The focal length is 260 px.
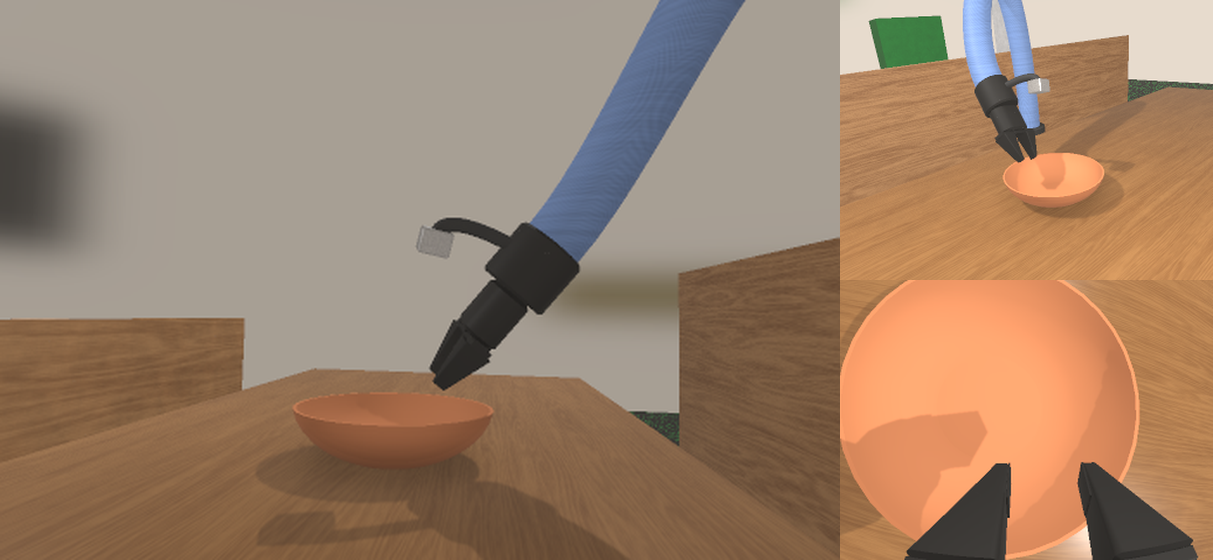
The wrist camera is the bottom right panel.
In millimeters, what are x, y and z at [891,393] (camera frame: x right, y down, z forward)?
(-90, -16, 159)

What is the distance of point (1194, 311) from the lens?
26.1cm

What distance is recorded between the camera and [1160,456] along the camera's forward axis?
8.72 inches

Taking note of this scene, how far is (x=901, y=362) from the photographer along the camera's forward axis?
0.534ft

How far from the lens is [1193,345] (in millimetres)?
251

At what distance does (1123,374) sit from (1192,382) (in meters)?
0.131

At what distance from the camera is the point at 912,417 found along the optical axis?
0.169 metres

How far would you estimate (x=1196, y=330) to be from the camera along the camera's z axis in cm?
25.6

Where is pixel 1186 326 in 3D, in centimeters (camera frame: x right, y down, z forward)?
(18.5, -10.3, 25.2)

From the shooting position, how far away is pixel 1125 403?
173 mm

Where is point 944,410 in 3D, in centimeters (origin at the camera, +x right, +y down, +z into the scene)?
(-5.7, -0.6, 17.8)

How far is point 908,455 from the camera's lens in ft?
0.527

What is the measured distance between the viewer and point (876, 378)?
0.150 m
